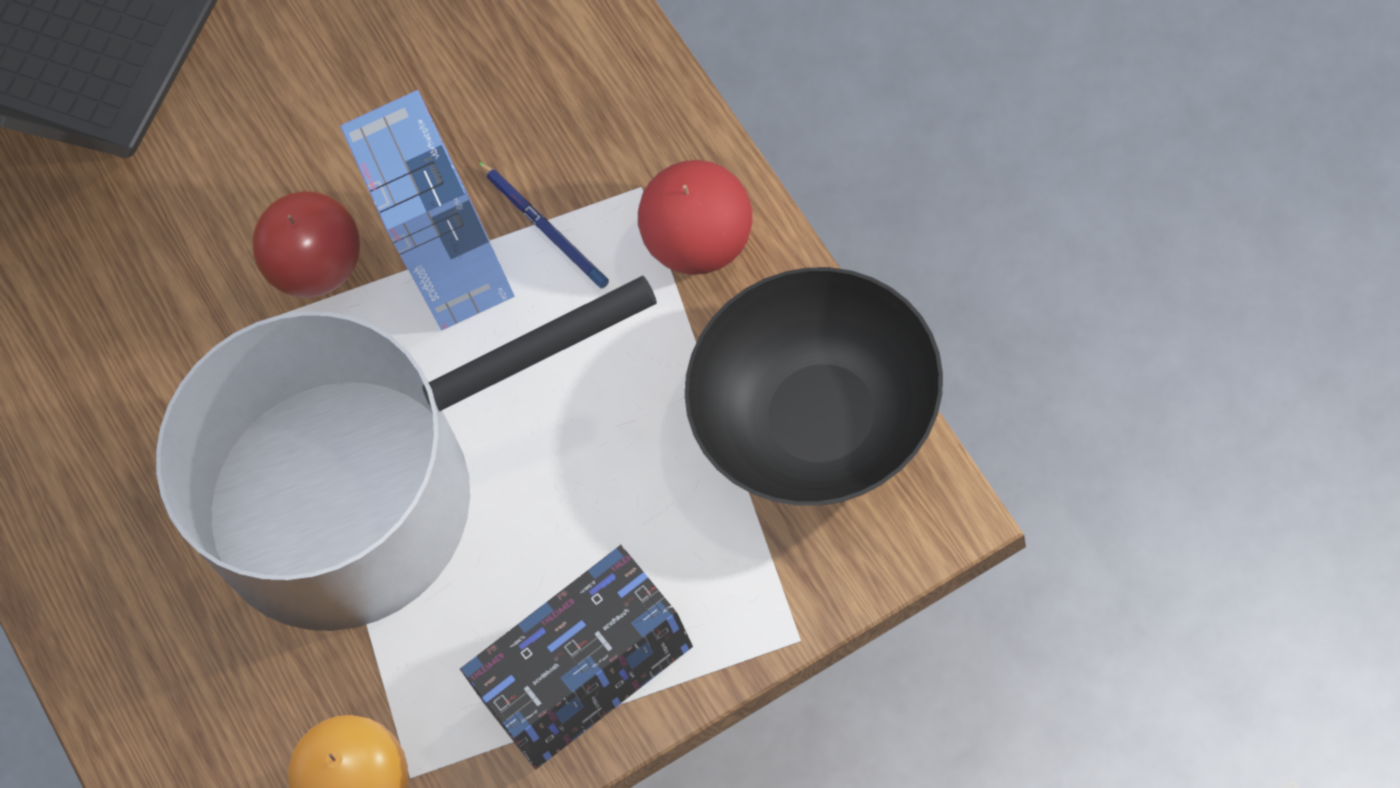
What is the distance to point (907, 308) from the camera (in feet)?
7.027

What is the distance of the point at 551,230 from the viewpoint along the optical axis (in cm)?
225.7

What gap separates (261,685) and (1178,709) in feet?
3.458

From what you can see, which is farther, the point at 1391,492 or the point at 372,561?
the point at 1391,492

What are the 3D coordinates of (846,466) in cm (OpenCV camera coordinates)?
(10.3, 5.1, 215.2)

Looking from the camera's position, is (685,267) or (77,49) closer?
(685,267)

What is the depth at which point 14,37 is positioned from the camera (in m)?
2.395

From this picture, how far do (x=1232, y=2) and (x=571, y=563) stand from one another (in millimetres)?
1311

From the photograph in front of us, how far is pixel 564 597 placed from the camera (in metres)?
2.069

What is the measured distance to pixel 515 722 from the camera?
2039mm

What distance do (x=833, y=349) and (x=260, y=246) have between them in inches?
16.75

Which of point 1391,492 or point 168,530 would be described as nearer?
point 168,530

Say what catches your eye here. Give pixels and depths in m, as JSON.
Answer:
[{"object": "pot", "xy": [335, 458], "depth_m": 2.215}, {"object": "box", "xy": [427, 210], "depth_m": 2.096}]

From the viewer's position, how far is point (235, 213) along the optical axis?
231.5 centimetres

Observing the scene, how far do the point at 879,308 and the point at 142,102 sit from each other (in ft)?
2.005

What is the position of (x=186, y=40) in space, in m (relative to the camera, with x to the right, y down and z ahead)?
(-0.399, -0.275, 2.370)

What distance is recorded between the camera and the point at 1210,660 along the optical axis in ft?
9.498

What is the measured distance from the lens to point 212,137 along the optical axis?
2.345 m
